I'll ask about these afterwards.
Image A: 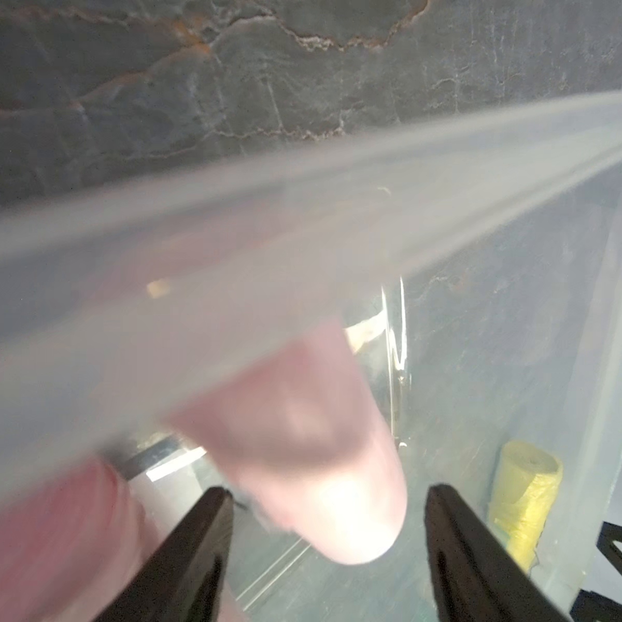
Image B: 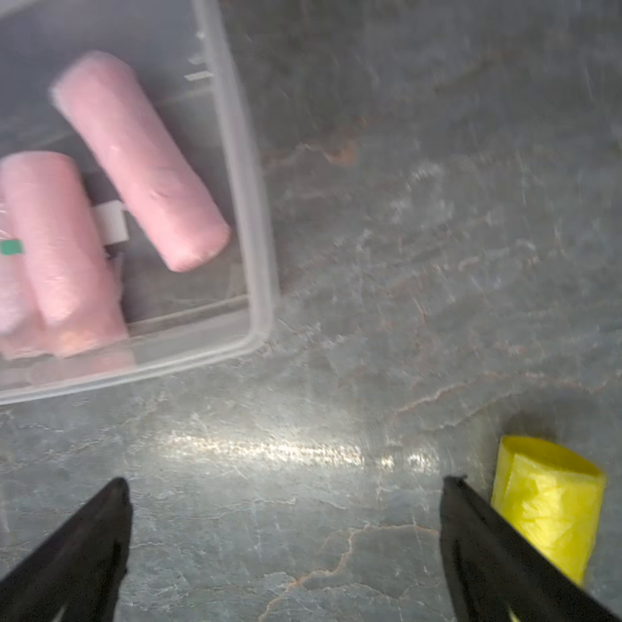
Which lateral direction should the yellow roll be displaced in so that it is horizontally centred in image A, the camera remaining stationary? Left
